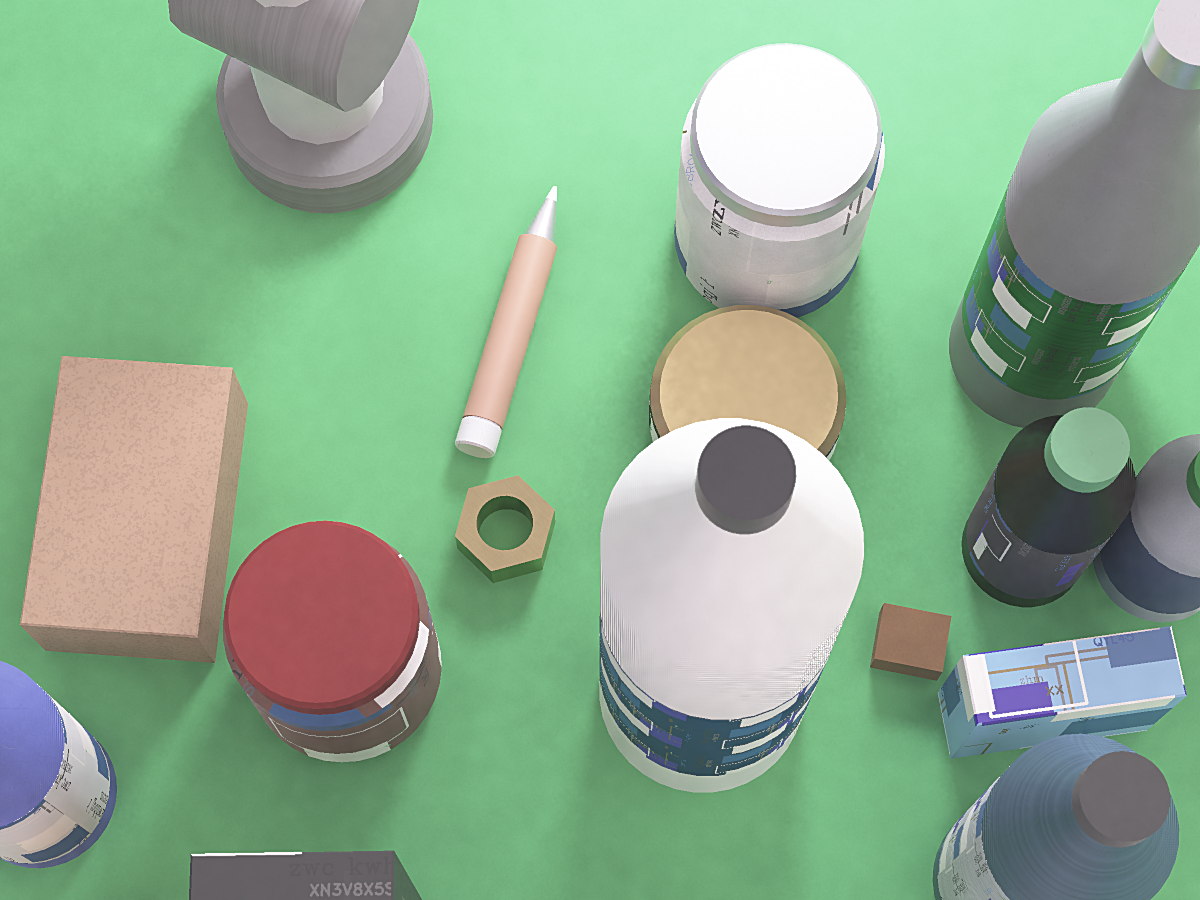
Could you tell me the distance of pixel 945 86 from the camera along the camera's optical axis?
1.08 m

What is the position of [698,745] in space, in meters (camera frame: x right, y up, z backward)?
(0.037, -0.112, -0.877)

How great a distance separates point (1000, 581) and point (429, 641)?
0.806 feet

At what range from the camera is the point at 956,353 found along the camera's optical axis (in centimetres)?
102.1

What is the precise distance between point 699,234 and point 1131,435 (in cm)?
21.6

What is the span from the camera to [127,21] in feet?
3.57

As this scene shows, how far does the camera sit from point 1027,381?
975 millimetres

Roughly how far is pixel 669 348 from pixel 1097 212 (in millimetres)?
229

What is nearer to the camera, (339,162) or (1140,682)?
(1140,682)

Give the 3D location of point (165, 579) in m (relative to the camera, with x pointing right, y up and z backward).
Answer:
(-0.180, -0.054, -0.954)

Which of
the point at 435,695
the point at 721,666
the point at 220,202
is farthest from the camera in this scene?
the point at 220,202

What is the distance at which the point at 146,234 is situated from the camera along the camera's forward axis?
3.460 ft

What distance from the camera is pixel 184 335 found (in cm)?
103.9

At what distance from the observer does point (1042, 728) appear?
0.94 m

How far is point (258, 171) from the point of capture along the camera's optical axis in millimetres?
1031

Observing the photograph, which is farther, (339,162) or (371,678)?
(339,162)

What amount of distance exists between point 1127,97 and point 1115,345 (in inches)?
6.45
